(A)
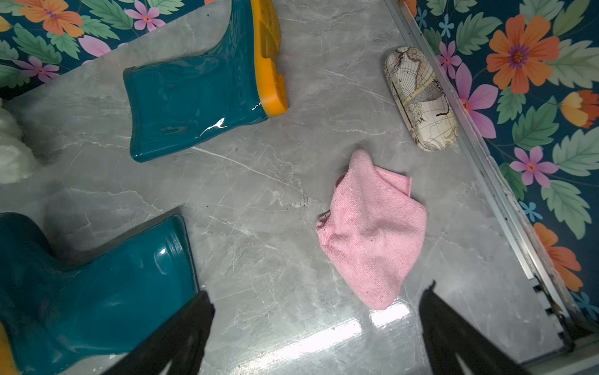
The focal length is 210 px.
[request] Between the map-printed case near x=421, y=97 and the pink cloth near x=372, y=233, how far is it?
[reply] 197 millimetres
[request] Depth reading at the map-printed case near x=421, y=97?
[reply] 306 millimetres
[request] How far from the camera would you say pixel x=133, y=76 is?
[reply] 364 millimetres
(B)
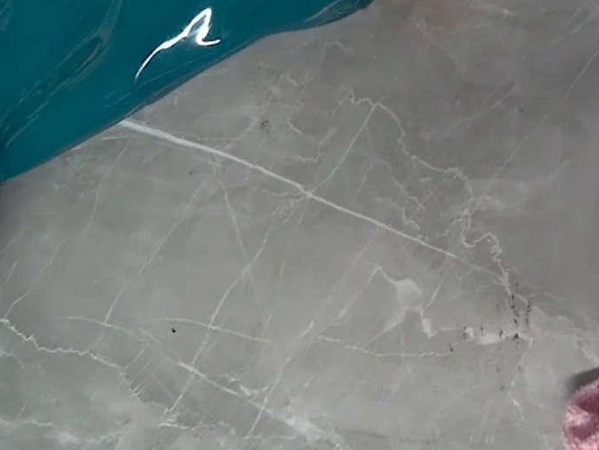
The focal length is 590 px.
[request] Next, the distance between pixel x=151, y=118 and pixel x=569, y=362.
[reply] 230 millimetres
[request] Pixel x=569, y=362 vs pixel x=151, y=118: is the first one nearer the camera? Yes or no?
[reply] Yes
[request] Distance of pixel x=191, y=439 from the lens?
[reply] 292 millimetres
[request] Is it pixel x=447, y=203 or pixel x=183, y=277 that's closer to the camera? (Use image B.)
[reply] Pixel x=447, y=203
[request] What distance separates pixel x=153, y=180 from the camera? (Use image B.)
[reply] 318 millimetres
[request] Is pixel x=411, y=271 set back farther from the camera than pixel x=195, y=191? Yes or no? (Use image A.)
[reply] No
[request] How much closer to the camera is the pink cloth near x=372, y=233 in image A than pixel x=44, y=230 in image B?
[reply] 56 millimetres
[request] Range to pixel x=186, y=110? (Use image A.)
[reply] 349 millimetres
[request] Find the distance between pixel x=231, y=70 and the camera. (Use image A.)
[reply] 333 millimetres
